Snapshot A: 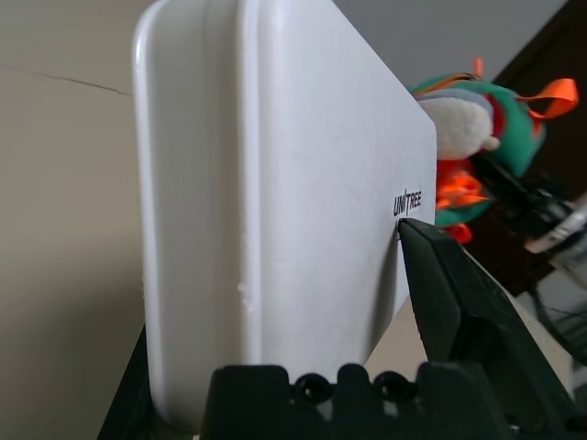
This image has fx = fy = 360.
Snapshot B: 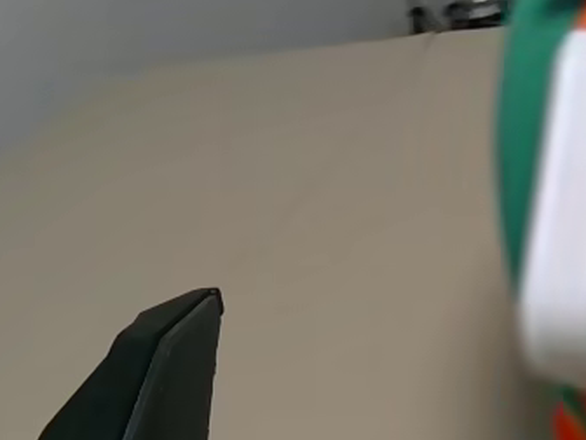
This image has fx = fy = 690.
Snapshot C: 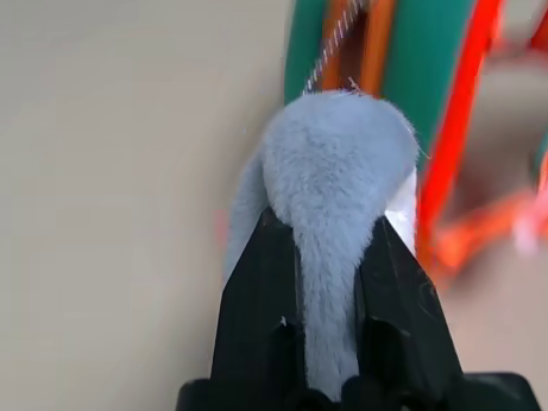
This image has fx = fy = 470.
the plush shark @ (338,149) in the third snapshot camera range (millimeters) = 128
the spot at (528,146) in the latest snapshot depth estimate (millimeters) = 409
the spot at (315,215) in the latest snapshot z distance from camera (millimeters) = 114
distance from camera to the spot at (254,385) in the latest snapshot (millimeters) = 68
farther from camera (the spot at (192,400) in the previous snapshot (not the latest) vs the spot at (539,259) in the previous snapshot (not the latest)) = spot at (539,259) in the previous snapshot (not the latest)
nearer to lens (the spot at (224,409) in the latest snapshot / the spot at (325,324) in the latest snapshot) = spot at (224,409) in the latest snapshot
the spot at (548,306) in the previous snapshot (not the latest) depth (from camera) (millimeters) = 160
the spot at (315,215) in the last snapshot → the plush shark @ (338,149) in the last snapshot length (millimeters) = 24
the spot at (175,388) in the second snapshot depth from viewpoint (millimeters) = 100
